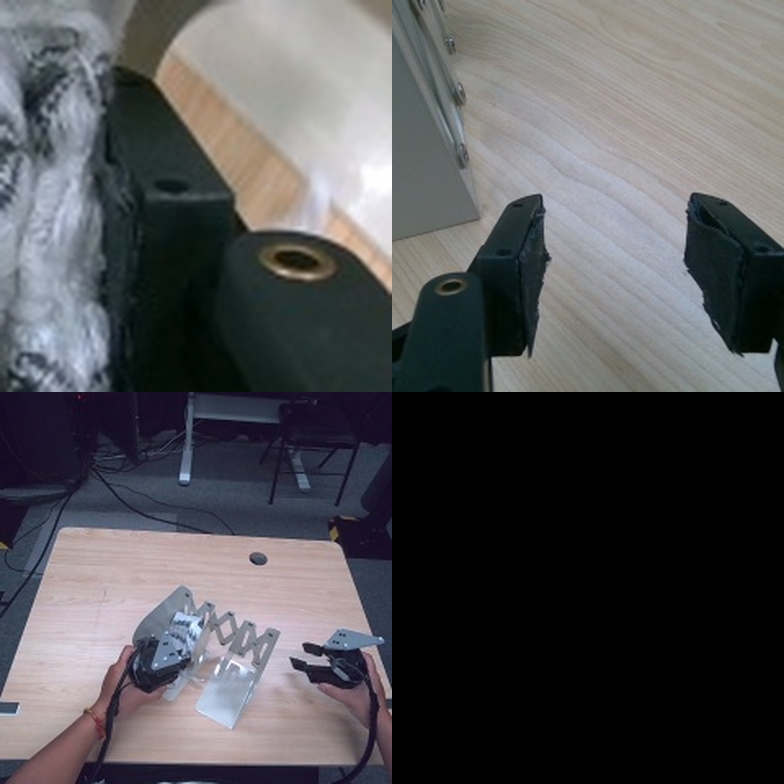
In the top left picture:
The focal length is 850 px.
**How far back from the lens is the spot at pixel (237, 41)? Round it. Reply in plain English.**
The camera sees the spot at pixel (237, 41) at a depth of 19 cm.

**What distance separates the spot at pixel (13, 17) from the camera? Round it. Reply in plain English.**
In this image, the depth of the spot at pixel (13, 17) is roughly 9 cm.

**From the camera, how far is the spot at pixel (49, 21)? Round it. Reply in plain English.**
From where the picture was taken, the spot at pixel (49, 21) is about 9 cm away.

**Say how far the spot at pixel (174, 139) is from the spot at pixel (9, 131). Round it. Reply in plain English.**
The spot at pixel (9, 131) lies at a distance from the spot at pixel (174, 139) of about 2 cm.

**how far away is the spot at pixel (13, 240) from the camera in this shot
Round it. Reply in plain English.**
In this image, the depth of the spot at pixel (13, 240) is roughly 9 cm.

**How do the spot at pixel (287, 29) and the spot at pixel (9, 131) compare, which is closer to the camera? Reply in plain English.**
Of the spot at pixel (9, 131) and the spot at pixel (287, 29), the one nearer the lens is the spot at pixel (9, 131).

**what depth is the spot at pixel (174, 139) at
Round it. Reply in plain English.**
Judging by eye, the spot at pixel (174, 139) is 9 cm from the camera.

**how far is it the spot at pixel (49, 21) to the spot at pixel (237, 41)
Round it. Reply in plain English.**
Straight-line distance, the spot at pixel (49, 21) to the spot at pixel (237, 41): 10 cm.

